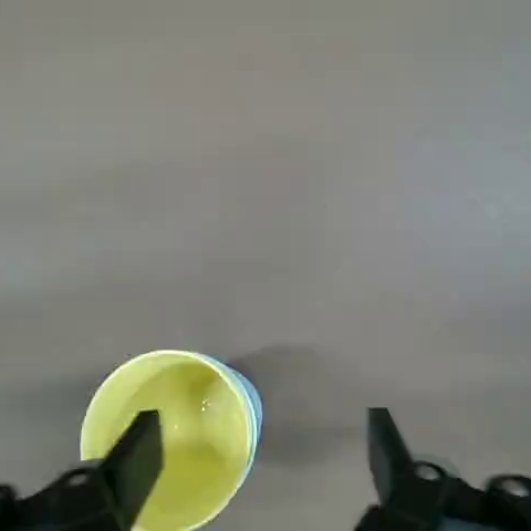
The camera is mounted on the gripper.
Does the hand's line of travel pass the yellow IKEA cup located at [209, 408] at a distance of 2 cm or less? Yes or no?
No.
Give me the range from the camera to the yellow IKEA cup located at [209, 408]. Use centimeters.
25.5 cm.
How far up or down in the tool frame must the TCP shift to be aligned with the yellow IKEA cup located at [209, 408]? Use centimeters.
4.1 cm down.
